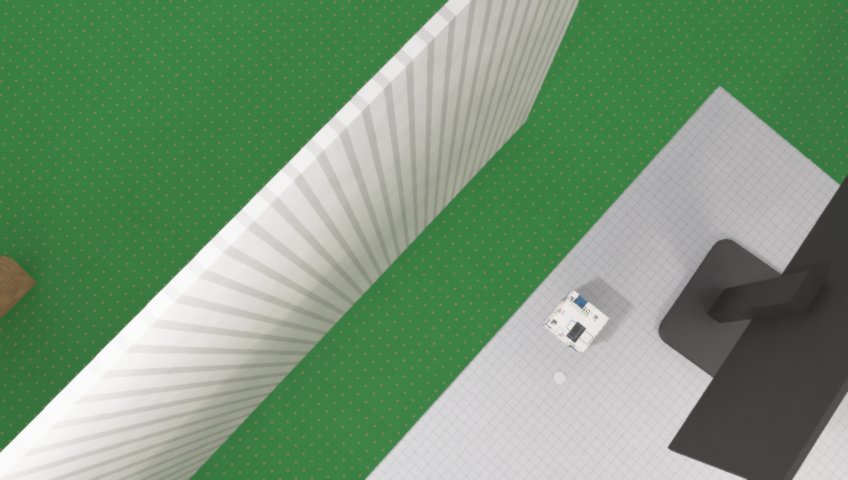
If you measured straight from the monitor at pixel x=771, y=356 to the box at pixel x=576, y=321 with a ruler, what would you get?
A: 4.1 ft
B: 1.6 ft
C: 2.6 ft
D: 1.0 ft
D

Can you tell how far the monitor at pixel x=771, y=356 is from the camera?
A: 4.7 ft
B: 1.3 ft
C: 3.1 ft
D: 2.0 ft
C

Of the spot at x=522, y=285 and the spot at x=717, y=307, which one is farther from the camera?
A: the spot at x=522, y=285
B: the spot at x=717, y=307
A

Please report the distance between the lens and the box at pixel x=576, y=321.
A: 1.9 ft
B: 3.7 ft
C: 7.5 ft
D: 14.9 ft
B

